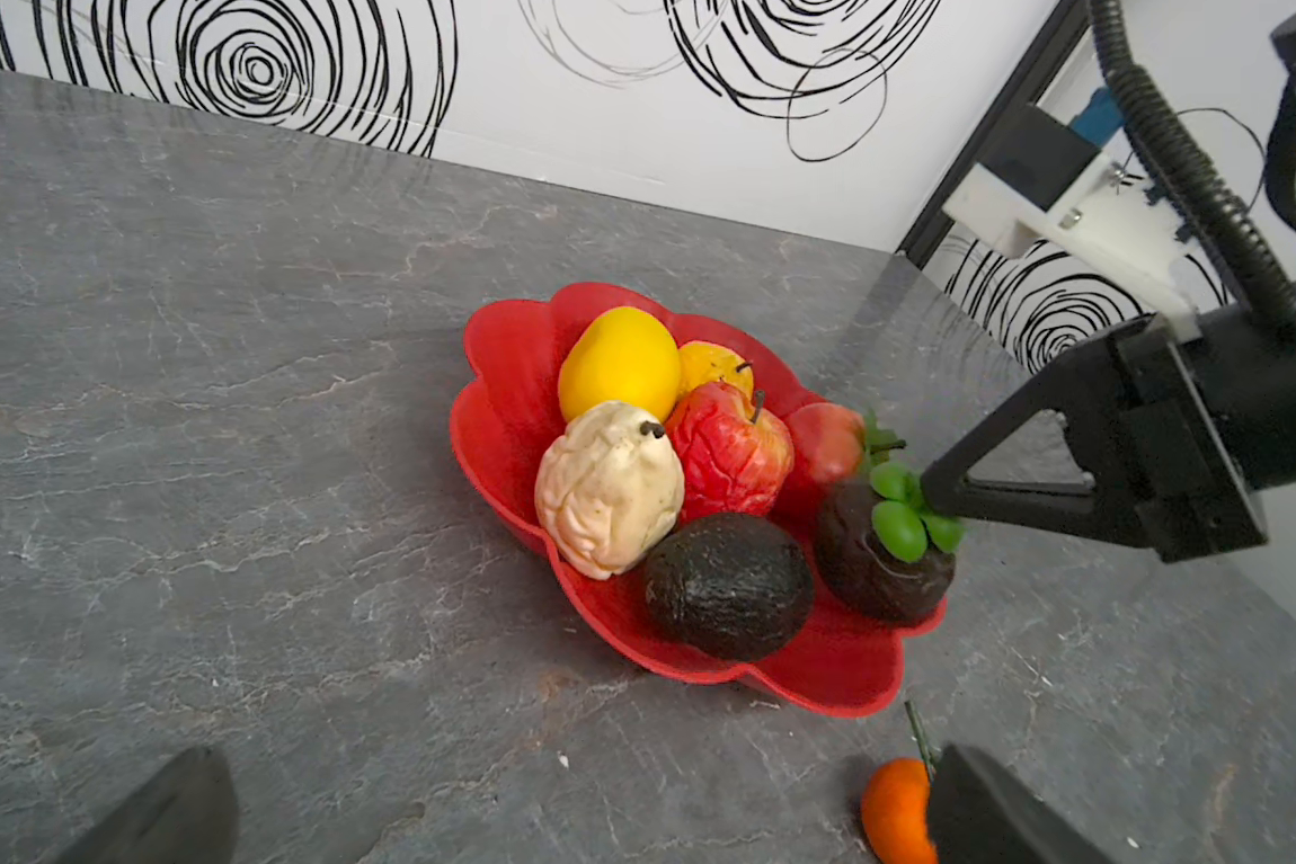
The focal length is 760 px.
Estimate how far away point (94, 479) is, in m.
0.294
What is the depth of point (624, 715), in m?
0.303
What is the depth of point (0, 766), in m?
0.216
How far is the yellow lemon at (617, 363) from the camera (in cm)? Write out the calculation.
Physical size ≈ 6.0 cm
Edge pixels: (562, 363), (678, 363)
Apparent size = 678 - 562 = 116 px
Distance from the camera = focal length · physical size / apparent size = 760 · 6.0 / 116 = 39.3 cm
